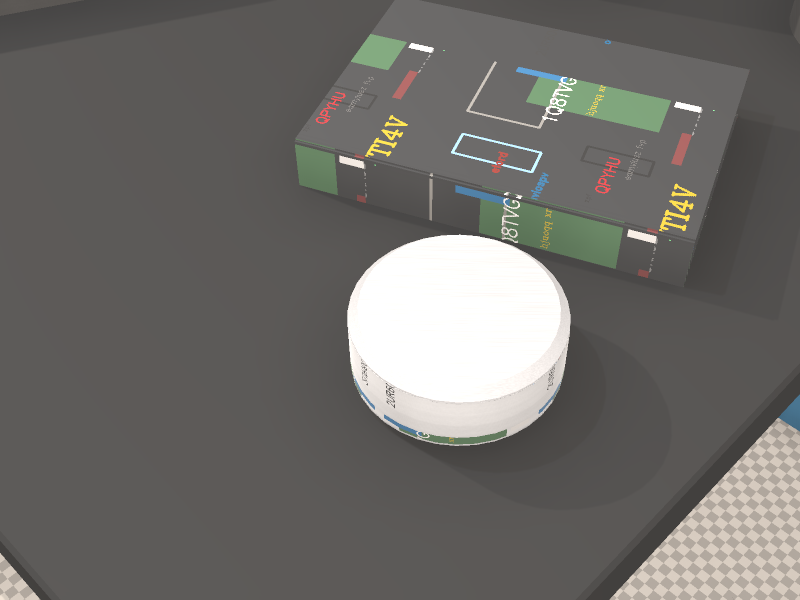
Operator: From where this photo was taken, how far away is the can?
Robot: 16.1 inches
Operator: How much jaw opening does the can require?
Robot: 3.2 inches
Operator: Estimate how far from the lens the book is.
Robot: 19.5 inches
